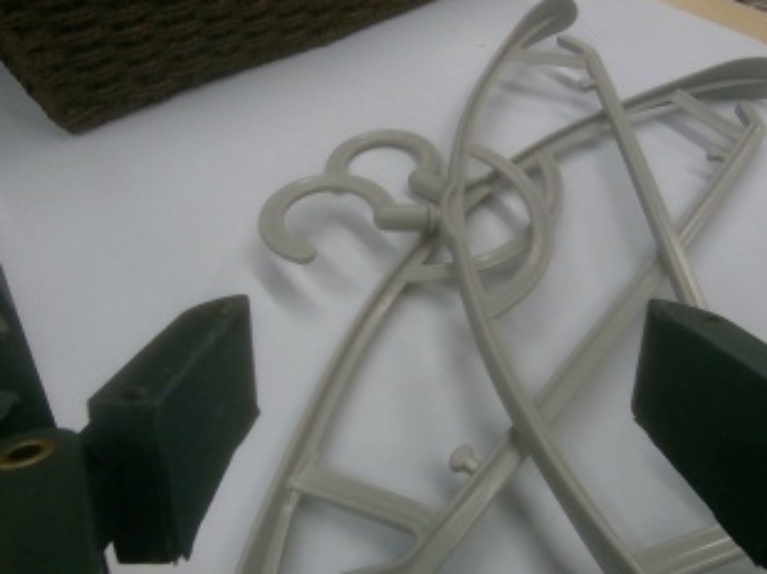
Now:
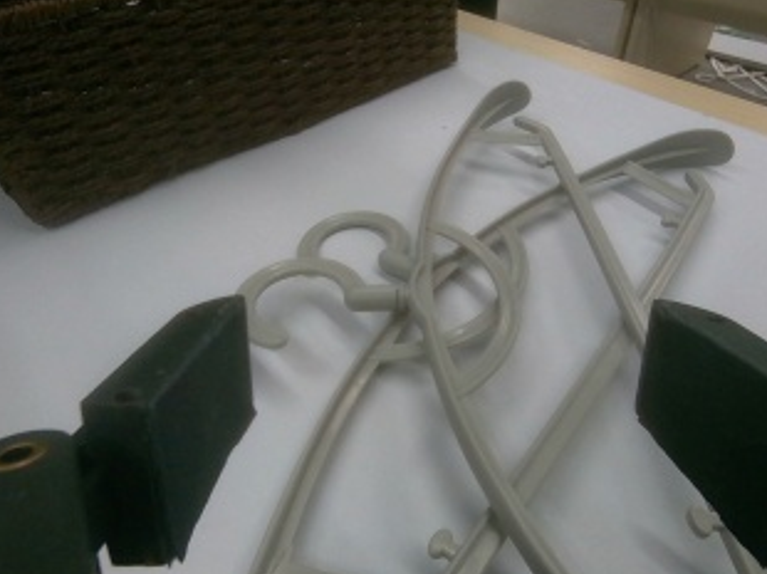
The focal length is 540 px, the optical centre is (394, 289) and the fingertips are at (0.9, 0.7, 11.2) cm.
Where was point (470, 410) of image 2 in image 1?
[497, 333]
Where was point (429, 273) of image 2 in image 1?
[460, 196]
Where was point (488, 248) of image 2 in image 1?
[524, 174]
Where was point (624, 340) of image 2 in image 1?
[658, 273]
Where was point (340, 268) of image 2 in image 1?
[369, 186]
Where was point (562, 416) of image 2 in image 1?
[590, 344]
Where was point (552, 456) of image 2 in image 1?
[578, 382]
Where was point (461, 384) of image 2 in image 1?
[489, 308]
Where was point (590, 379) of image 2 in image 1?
[620, 310]
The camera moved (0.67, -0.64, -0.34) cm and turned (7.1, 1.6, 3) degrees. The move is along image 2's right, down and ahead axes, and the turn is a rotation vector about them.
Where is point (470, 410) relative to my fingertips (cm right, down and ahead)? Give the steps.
In image 1: (497, 333)
Lens distortion: small
With the camera's turn undone = (497, 333) rotated by (-7.1, -1.6, -3) degrees = (487, 396)
Shift in x = 487 - 470 = 17 px
Pixels from centre = 487 - 394 = 93 px
Depth = (focal length × move right - pixels from centre × move ahead) / shift = (540 × 0.67 - 93 × (-0.34)) / 17 = (361.8 - (-31.62)) / 17 = 393.42 / 17 = 23.1 cm
Right of the camera = (x - centre x) × depth / focal length = (470 - 394) × 23.1 / 540 = 3.3 cm
Down from the camera = (y - centre y) × depth / focal length = (410 - 289) × 23.1 / 540 = 5.2 cm
From the fingertips = (right, down, depth) - fingertips = (3.3, 5.2, 23.1) - (0.9, 0.7, 11.2) = (2.4, 4.5, 11.9) cm
If I closed now, would that point be between the fingertips? no
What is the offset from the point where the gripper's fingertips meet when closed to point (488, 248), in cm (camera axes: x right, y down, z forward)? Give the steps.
In image 1: (524, 174)
Lens distortion: small
With the camera's turn undone = (524, 174) rotated by (-7.1, -1.6, -3) degrees = (502, 237)
Shift in x = 502 - 488 = 14 px
Pixels from centre = 502 - 394 = 108 px
Depth = (focal length × move right - pixels from centre × move ahead) / shift = (540 × 0.67 - 108 × (-0.34)) / 14 = (361.8 - (-36.72)) / 14 = 398.52 / 14 = 28.5 cm
Right of the camera = (x - centre x) × depth / focal length = (488 - 394) × 28.5 / 540 = 5.0 cm
Down from the camera = (y - centre y) × depth / focal length = (248 - 289) × 28.5 / 540 = -2.2 cm
From the fingertips = (right, down, depth) - fingertips = (5.0, -2.2, 28.5) - (0.9, 0.7, 11.2) = (4.1, -2.9, 17.3) cm
If I closed now, would that point be between the fingertips? no
